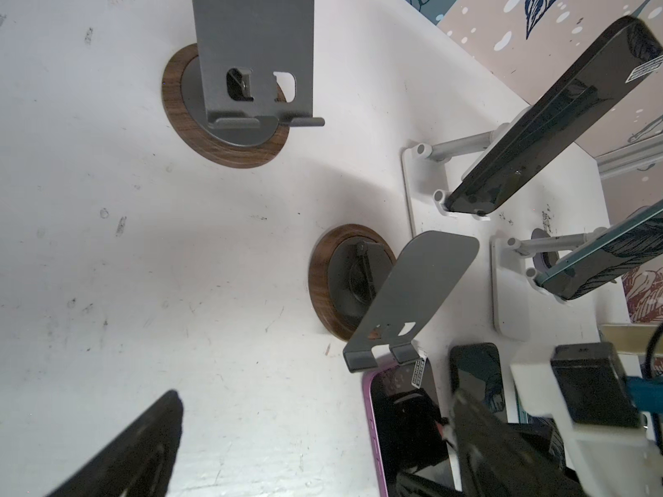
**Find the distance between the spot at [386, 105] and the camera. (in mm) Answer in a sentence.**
From the lens, the spot at [386, 105] is about 310 mm away.

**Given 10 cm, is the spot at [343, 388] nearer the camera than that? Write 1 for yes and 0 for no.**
0

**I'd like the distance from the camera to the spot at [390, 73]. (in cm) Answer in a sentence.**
The depth of the spot at [390, 73] is 32.4 cm.

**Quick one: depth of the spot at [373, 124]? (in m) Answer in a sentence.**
The camera is separated from the spot at [373, 124] by 0.293 m.

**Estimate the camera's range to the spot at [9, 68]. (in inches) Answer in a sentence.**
The spot at [9, 68] sits 5.6 in from the camera.

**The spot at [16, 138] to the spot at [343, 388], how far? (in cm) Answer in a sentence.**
The spot at [16, 138] and the spot at [343, 388] sit about 24.9 cm from each other.

